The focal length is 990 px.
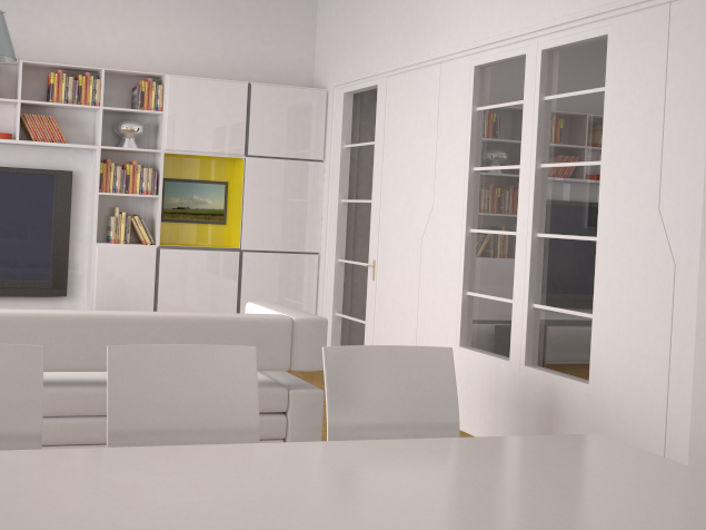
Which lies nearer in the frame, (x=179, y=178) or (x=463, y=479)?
(x=463, y=479)

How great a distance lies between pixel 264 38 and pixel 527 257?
13.5ft

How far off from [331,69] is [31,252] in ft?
10.1

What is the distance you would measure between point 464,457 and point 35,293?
20.3ft

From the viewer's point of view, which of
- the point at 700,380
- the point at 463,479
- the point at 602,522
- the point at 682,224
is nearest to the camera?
the point at 602,522

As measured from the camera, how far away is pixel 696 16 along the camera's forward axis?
467cm

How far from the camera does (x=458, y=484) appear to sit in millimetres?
2429

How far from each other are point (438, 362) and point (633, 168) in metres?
2.16

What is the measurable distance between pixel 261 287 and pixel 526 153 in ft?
11.3

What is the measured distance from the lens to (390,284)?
24.8 ft

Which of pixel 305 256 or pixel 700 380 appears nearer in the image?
pixel 700 380

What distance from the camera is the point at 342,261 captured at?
27.9ft

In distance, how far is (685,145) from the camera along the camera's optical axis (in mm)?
4719

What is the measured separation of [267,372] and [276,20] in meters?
4.69

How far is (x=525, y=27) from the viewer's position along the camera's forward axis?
235 inches

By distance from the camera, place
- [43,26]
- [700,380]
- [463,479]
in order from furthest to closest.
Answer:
1. [43,26]
2. [700,380]
3. [463,479]

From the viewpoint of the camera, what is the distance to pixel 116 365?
9.63 feet

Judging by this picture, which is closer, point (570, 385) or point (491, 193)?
point (570, 385)

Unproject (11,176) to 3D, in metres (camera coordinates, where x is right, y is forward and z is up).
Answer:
(-2.84, 7.99, 0.73)

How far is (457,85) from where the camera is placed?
6691 mm

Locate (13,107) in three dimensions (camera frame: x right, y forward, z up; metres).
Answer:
(-2.84, 8.03, 1.32)

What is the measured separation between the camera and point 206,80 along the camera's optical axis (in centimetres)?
837

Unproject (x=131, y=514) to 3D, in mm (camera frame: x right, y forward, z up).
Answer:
(-453, 2010, -511)
